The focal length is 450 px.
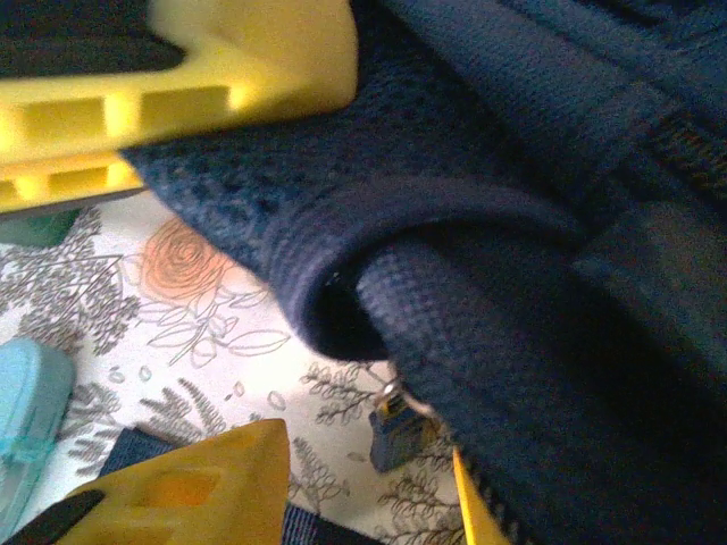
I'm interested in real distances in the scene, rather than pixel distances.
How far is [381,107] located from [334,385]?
9.1cm

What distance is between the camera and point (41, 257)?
17.8cm

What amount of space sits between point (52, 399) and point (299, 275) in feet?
0.454

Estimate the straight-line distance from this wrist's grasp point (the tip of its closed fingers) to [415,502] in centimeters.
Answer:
3.4

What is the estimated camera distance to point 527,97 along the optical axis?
62 millimetres

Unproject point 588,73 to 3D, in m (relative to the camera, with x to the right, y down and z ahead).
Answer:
(0.031, -0.027, 0.061)

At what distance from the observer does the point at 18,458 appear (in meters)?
0.128

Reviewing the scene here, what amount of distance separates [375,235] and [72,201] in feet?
0.161

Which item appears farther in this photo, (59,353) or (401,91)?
(59,353)

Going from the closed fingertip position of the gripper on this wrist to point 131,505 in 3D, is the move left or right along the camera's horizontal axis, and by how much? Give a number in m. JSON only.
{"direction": "left", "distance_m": 0.034}

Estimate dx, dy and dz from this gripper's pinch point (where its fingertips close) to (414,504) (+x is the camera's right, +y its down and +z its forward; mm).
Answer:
(11, 25, 21)

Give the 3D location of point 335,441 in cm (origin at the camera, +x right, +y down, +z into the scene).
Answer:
(-0.9, 4.8, 12.5)

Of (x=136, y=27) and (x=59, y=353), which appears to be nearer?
(x=136, y=27)

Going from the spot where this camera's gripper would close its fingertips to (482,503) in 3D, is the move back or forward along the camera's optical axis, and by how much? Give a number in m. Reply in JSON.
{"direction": "back", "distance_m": 0.018}

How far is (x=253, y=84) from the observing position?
0.153 ft

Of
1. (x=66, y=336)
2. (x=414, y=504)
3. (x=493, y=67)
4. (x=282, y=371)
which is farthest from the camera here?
(x=66, y=336)

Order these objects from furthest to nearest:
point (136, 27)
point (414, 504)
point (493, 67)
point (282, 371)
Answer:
1. point (282, 371)
2. point (414, 504)
3. point (493, 67)
4. point (136, 27)

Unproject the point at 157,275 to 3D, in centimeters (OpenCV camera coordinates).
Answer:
(-7.8, 0.1, 16.4)

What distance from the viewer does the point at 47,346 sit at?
14.4cm

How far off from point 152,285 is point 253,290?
0.132ft

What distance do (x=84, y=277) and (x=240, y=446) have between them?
128 mm

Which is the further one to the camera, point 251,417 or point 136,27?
point 251,417

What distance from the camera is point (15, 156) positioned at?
1.65 inches

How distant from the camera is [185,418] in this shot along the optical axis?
0.135 metres

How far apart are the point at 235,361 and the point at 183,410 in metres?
0.021

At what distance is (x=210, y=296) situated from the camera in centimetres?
15.5

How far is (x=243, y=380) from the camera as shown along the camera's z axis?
0.138 metres
